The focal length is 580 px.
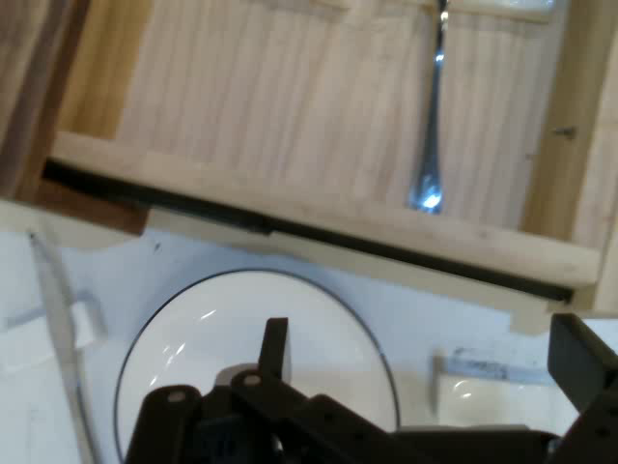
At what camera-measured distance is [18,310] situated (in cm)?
43.9

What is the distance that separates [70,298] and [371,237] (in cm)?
25.6

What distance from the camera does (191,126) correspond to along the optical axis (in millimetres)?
402

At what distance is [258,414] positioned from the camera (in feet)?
0.38

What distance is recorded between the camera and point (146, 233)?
1.403 feet

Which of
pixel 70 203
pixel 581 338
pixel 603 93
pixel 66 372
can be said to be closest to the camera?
pixel 581 338

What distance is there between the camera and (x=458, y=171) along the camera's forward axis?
36.9 centimetres

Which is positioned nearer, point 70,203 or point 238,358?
point 70,203

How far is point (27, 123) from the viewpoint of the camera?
300 millimetres

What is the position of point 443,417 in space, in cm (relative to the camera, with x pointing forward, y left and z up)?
(36.4, -8.3, -11.5)

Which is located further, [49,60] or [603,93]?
[49,60]

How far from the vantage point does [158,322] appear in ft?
1.25

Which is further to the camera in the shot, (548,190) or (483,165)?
(483,165)

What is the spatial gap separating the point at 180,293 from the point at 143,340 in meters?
0.04

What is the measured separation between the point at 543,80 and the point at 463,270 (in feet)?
0.46

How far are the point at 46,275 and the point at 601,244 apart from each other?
1.217 feet

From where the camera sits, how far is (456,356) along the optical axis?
370mm

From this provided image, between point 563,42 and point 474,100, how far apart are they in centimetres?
6.3

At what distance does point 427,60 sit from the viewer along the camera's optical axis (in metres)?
0.38

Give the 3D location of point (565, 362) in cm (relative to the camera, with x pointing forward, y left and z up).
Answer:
(16.0, -6.9, -3.5)

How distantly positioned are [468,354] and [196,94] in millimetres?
250

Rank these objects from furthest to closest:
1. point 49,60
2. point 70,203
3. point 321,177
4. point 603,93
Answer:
point 321,177
point 70,203
point 49,60
point 603,93

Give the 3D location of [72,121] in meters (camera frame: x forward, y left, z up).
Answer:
(0.388, 0.156, 0.073)
